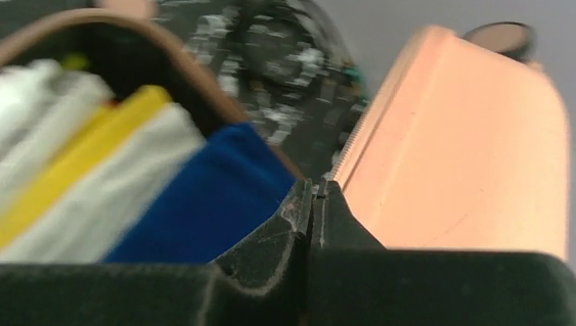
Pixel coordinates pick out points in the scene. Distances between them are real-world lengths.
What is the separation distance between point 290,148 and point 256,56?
13.5 centimetres

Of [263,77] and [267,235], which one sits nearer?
[267,235]

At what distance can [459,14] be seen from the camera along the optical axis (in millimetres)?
555

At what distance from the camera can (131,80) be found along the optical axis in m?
0.434

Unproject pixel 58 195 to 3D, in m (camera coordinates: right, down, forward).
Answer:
(-0.171, 0.024, 0.357)

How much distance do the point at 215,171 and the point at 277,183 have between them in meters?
0.075

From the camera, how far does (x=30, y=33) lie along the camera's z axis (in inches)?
13.38

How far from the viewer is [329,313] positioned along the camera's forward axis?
32mm

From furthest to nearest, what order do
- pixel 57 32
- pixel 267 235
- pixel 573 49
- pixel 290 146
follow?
pixel 290 146 → pixel 573 49 → pixel 57 32 → pixel 267 235

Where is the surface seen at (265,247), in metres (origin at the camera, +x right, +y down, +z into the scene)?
(-0.004, 0.016, 0.088)

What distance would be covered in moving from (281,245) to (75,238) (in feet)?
1.019

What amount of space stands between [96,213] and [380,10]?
45.9 centimetres

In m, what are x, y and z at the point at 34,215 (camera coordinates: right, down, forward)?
(-0.183, 0.037, 0.347)

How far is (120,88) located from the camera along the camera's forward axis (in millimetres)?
441

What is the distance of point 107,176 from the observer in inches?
14.66

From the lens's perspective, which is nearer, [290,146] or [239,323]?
[239,323]

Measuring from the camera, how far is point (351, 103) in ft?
2.358

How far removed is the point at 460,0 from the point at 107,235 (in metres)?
0.481

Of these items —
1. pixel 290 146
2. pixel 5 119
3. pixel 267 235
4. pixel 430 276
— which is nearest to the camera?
pixel 430 276

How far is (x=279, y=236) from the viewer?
9.5 cm

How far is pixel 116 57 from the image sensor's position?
1.378ft

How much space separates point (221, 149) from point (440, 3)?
1.169 feet
